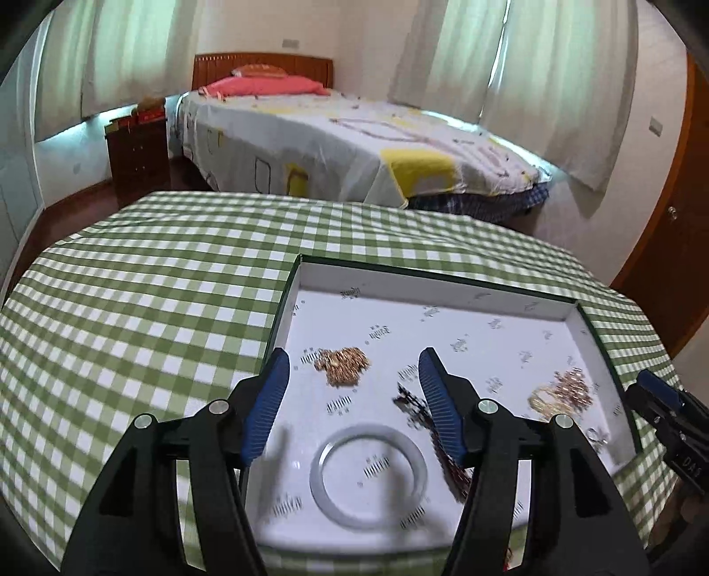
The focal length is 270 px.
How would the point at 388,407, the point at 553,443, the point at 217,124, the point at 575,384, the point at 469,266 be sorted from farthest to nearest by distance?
1. the point at 217,124
2. the point at 469,266
3. the point at 575,384
4. the point at 388,407
5. the point at 553,443

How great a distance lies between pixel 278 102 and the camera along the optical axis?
3.134ft

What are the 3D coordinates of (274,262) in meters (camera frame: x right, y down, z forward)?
(-0.080, -0.024, 0.264)

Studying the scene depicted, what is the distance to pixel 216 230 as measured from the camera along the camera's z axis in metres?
0.283

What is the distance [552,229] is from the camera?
1.327 metres

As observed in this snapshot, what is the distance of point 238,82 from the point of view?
1333 millimetres

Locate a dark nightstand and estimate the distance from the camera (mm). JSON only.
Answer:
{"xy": [139, 150], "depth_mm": 1189}

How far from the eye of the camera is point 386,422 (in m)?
0.160

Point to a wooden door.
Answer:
[665, 265]

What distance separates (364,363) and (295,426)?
2.65 inches

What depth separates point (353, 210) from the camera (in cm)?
38.3

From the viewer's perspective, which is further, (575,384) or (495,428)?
(575,384)

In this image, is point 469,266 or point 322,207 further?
point 322,207

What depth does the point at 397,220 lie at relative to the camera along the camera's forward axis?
0.394 m

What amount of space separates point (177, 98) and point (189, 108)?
446 mm

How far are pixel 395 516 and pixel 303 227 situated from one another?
299 millimetres

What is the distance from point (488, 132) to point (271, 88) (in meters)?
1.439

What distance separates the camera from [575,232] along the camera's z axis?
1.216m

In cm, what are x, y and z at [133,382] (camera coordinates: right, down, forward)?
(-16.0, 6.9, 13.9)
